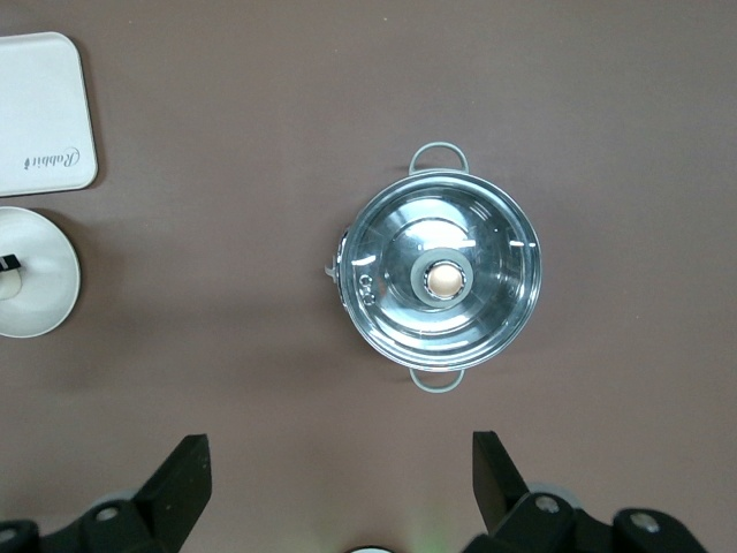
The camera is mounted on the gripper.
The camera sees the spot at pixel (433, 315) at a depth of 24.1 in.
From where the picture was taken, the spot at pixel (89, 101) is about 25.7 in away.
The spot at pixel (392, 288) sits 24.1 in from the camera.
Depth comparison of the spot at pixel (336, 464) and the spot at pixel (393, 323): the farther is the spot at pixel (336, 464).
